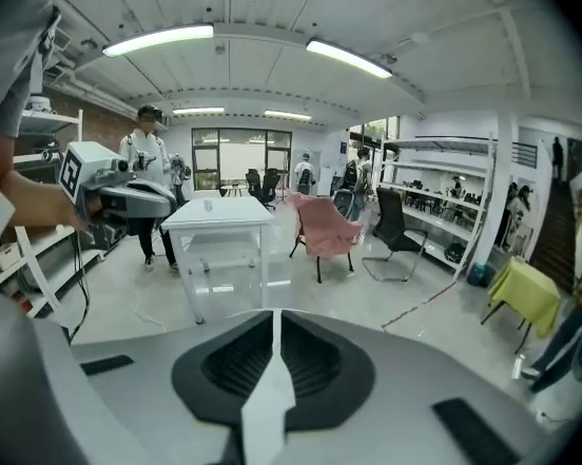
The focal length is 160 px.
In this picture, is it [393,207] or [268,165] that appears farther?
[268,165]

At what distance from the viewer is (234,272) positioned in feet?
5.09

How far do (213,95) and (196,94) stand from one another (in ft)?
1.20

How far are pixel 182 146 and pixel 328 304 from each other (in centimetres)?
558.5

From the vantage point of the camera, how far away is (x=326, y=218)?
1.36m

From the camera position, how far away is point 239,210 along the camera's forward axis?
0.97 m

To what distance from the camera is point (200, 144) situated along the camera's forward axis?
413.2 cm

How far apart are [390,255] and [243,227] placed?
2.09 m

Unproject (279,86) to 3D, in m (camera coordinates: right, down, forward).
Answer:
(-0.137, -2.925, 2.566)

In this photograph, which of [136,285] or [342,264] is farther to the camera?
[342,264]

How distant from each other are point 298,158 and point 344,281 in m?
4.55

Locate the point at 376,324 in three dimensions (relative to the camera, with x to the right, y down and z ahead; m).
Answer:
(0.705, 0.727, 1.127)

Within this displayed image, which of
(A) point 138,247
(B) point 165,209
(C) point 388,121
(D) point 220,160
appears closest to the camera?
(B) point 165,209

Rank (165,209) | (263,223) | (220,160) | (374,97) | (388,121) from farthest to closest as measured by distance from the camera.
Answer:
(388,121)
(220,160)
(374,97)
(263,223)
(165,209)

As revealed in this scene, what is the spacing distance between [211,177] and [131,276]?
13.995 feet

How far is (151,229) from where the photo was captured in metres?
0.21

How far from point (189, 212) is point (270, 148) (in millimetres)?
4732

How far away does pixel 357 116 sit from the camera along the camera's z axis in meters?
3.58

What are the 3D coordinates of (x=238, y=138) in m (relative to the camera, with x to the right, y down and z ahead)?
(-1.562, -2.944, 4.394)

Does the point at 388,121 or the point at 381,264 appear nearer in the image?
the point at 381,264

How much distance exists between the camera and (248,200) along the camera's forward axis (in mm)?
1284

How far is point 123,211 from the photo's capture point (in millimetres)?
148

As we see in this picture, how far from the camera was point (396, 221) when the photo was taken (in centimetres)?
148.3
